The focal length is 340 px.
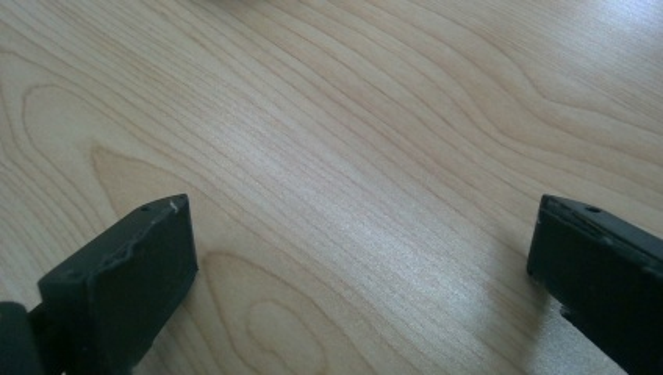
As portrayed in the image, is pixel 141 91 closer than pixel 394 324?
No

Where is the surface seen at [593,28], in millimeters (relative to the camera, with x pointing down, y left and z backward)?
(-67, -110, -141)

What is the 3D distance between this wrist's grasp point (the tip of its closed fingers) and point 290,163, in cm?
2.8

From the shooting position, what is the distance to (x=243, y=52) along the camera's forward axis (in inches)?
5.34

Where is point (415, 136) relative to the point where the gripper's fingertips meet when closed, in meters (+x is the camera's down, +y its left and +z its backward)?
(-0.026, -0.020, -0.005)

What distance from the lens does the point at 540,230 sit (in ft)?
0.263

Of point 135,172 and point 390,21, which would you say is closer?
point 135,172

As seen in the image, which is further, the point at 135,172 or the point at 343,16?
the point at 343,16

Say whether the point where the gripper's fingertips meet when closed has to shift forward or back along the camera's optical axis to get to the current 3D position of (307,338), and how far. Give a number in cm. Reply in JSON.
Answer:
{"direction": "back", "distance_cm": 2.2}

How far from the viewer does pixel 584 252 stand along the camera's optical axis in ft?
0.226

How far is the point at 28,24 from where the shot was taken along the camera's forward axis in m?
0.143

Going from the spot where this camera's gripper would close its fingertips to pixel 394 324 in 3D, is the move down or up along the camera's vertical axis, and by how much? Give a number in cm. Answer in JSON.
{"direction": "down", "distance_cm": 2.9}

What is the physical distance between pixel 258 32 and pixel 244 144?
56 mm

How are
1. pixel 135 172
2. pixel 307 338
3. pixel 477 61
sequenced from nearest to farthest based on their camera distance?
pixel 307 338
pixel 135 172
pixel 477 61

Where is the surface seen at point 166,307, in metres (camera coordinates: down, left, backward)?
(0.026, 0.036, -0.074)

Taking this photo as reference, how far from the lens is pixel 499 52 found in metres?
0.135

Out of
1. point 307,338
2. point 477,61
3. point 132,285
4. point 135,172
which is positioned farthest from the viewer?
point 477,61

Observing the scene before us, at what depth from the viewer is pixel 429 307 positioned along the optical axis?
9.3 cm

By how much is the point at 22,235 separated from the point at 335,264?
3.78 inches

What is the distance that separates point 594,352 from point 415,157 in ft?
0.236

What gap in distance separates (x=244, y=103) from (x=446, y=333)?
3.93 inches

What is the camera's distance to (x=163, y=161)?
0.114 meters

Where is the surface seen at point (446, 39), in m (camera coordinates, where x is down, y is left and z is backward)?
(-0.061, -0.048, -0.138)

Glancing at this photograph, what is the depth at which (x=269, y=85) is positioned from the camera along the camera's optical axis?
5.04 inches

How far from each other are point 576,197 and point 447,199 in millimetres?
41

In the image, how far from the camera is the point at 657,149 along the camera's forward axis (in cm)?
11.5

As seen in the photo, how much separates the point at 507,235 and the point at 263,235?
0.241 feet
